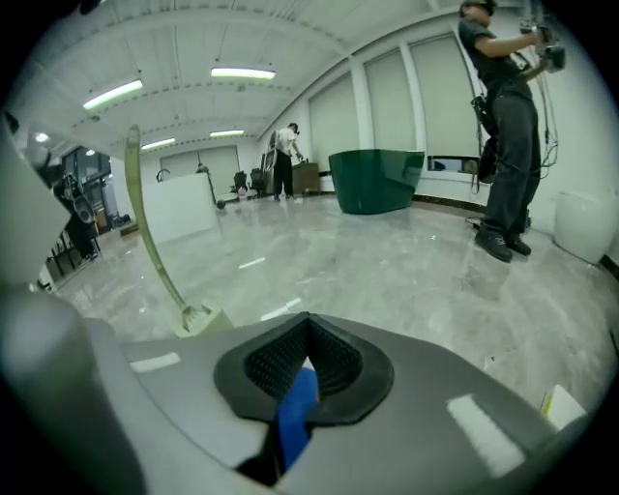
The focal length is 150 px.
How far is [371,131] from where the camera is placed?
2.06 metres

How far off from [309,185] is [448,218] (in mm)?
2754

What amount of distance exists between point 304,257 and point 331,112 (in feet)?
11.41

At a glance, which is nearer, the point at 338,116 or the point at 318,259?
the point at 318,259

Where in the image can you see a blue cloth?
(297, 407)

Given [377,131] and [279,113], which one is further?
[279,113]

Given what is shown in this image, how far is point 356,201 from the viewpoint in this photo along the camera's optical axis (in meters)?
1.16

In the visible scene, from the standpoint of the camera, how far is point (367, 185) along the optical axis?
1.05 m

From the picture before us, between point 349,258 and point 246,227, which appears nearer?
point 349,258

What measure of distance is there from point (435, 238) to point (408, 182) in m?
0.83

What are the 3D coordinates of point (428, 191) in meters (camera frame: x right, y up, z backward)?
(1.568, 0.663, -1.607)

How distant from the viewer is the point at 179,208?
1.11 meters

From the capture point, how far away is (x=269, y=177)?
5.42 m

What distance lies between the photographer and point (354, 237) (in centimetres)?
75.8

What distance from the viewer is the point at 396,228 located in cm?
81.8

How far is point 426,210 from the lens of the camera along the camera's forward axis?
1.23 m

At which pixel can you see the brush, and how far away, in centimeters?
(189, 315), 20.2 centimeters

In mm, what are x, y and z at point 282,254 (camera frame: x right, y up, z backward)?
(-132, -61, -647)

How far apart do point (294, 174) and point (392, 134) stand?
85.61 inches
